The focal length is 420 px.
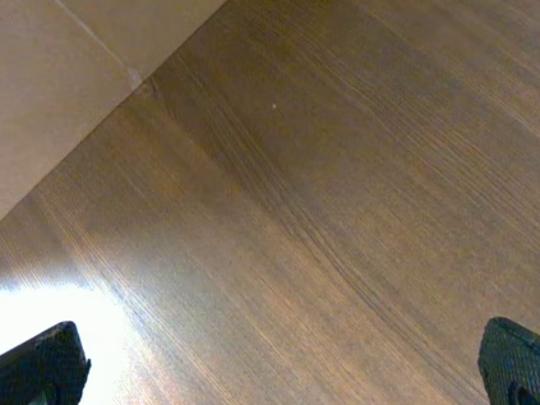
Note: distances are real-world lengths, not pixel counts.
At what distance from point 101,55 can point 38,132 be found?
0.402 feet

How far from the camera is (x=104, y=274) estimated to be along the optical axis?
0.528 metres

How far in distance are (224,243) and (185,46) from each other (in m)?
0.283

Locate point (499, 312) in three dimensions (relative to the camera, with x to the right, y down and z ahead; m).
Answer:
(0.239, 0.114, 0.421)

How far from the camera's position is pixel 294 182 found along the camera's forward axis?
0.501m

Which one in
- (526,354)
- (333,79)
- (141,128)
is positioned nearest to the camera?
(526,354)

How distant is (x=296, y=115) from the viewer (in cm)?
51.9

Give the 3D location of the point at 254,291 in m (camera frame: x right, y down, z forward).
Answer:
(-0.017, 0.103, 0.481)

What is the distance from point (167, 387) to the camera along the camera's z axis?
47.9 cm

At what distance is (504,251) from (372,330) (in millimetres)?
166

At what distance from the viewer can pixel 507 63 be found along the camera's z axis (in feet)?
1.565

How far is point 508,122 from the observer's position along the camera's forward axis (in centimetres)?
46.2

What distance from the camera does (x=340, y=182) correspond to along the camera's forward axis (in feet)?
1.602

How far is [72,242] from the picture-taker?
1.796ft

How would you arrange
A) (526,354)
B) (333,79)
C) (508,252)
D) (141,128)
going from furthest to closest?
(141,128) → (333,79) → (508,252) → (526,354)

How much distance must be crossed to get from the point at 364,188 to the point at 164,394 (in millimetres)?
328

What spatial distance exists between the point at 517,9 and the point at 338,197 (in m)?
0.322

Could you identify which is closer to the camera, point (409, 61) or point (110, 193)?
point (409, 61)

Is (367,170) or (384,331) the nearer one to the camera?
(384,331)

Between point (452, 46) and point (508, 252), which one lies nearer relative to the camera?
point (508, 252)

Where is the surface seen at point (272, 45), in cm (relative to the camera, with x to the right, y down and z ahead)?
(0.4, -21.0, 55.0)

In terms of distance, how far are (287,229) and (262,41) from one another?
0.846 feet

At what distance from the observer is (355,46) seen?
0.524m
